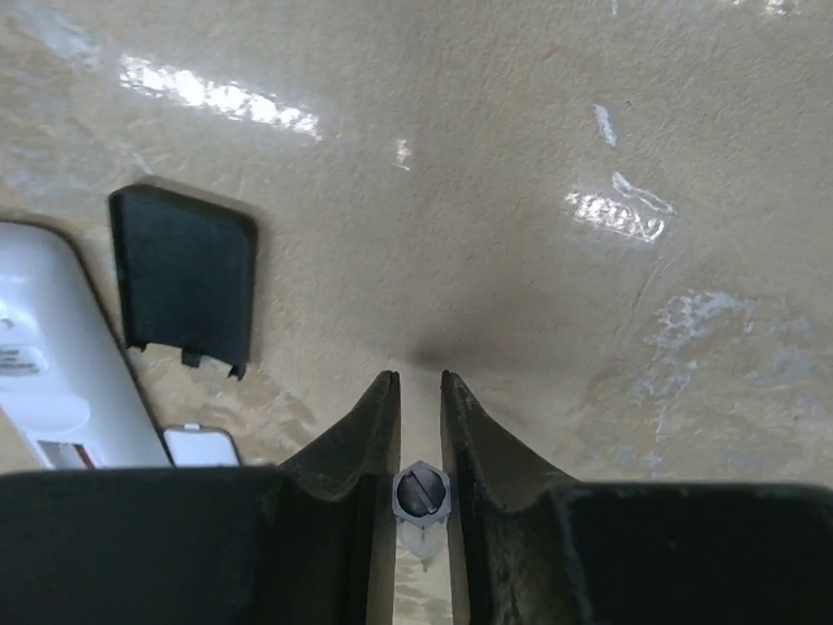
Measured at the fingertips, my distance to the black cover plate located at (186, 248) is 75 mm.
